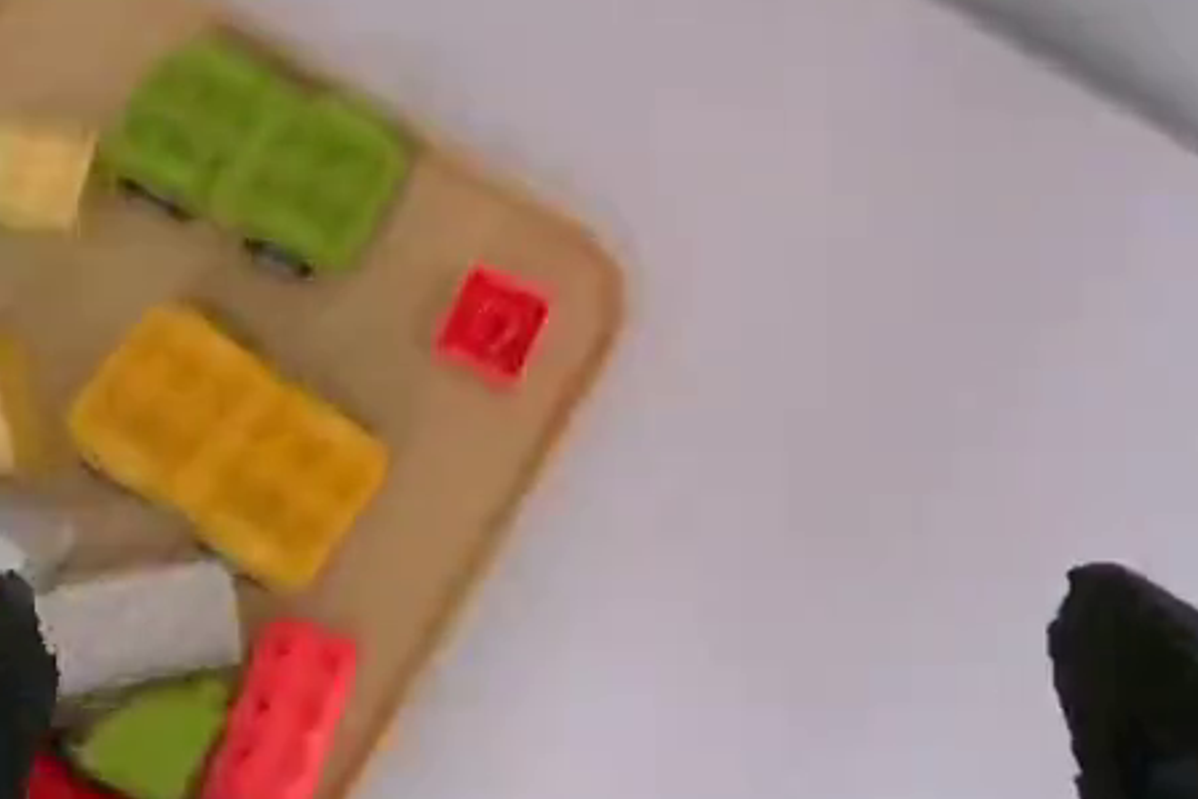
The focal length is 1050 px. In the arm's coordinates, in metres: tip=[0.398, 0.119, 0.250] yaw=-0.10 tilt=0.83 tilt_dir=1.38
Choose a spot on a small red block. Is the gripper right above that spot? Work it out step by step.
Small red block: at (493, 322)
Where the gripper would land: (475, 646)
Offset right in the image ≈ 0.003 m
Offset up in the image ≈ 0.107 m
Image right, in the arm's axes = (cos(yaw), sin(yaw)) = (cos(-0.10), sin(-0.10)) = (0.995, -0.100)
Image up, in the arm's axes = (-sin(yaw), cos(yaw)) = (0.100, 0.995)
Move = offset right × image right + offset up × image up = 0.003 × (0.995, -0.100) + 0.107 × (0.100, 0.995) = (0.014, 0.106) m
Target = tip + move = (0.398, 0.119) + (0.014, 0.106) = (0.412, 0.225) m
Distance to move = √(0.014² + 0.106²) = 0.107 m
Lined up (within 0.02 m)? 0.107 ≥ 0.02, so no
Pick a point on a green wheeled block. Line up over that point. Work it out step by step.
Green wheeled block: at (260, 153)
Where the gripper would land: (475, 646)
Offset right in the image ≈ -0.082 m
Offset up in the image ≈ 0.167 m
Image right, in the arm's axes = (cos(yaw), sin(yaw)) = (cos(-0.10), sin(-0.10)) = (0.995, -0.100)
Image up, in the arm's axes = (-sin(yaw), cos(yaw)) = (0.100, 0.995)
Move = offset right × image right + offset up × image up = -0.082 × (0.995, -0.100) + 0.167 × (0.100, 0.995) = (-0.065, 0.174) m
Target = tip + move = (0.398, 0.119) + (-0.065, 0.174) = (0.333, 0.293) m
Distance to move = √((-0.065)² + 0.174²) = 0.186 m
Lined up already (within 0.02 m)? 0.186 ≥ 0.02, so no
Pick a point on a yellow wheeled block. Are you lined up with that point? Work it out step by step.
Yellow wheeled block: at (228, 447)
Where the gripper would land: (475, 646)
Offset right in the image ≈ -0.084 m
Offset up in the image ≈ 0.061 m
Image right, in the arm's axes = (cos(yaw), sin(yaw)) = (cos(-0.10), sin(-0.10)) = (0.995, -0.100)
Image up, in the arm's axes = (-sin(yaw), cos(yaw)) = (0.100, 0.995)
Move = offset right × image right + offset up × image up = -0.084 × (0.995, -0.100) + 0.061 × (0.100, 0.995) = (-0.077, 0.069) m
Target = tip + move = (0.398, 0.119) + (-0.077, 0.069) = (0.321, 0.188) m
Distance to move = √((-0.077)² + 0.069²) = 0.103 m
Lined up (within 0.02 m)? 0.103 ≥ 0.02, so no
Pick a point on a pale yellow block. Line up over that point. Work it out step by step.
Pale yellow block: at (28, 175)
Where the gripper would land: (475, 646)
Offset right in the image ≈ -0.163 m
Offset up in the image ≈ 0.156 m
Image right, in the arm's axes = (cos(yaw), sin(yaw)) = (cos(-0.10), sin(-0.10)) = (0.995, -0.100)
Image up, in the arm's axes = (-sin(yaw), cos(yaw)) = (0.100, 0.995)
Move = offset right × image right + offset up × image up = -0.163 × (0.995, -0.100) + 0.156 × (0.100, 0.995) = (-0.147, 0.172) m
Target = tip + move = (0.398, 0.119) + (-0.147, 0.172) = (0.251, 0.291) m
Distance to move = √((-0.147)² + 0.172²) = 0.226 m
Lined up already (within 0.02 m)? 0.226 ≥ 0.02, so no
